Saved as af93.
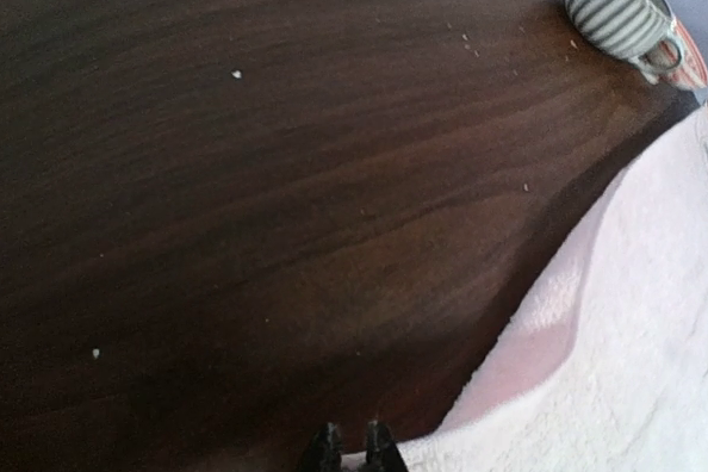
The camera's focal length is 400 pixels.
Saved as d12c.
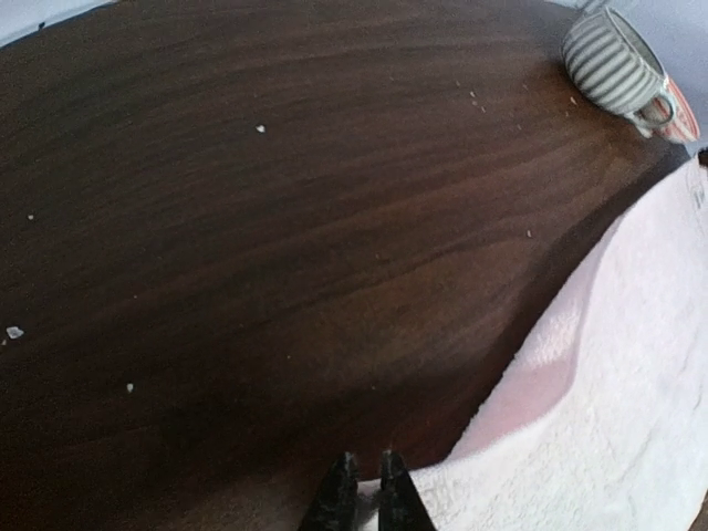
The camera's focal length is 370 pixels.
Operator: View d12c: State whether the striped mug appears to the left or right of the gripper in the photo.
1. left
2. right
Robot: 2
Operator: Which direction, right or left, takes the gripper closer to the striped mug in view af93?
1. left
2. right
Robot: 2
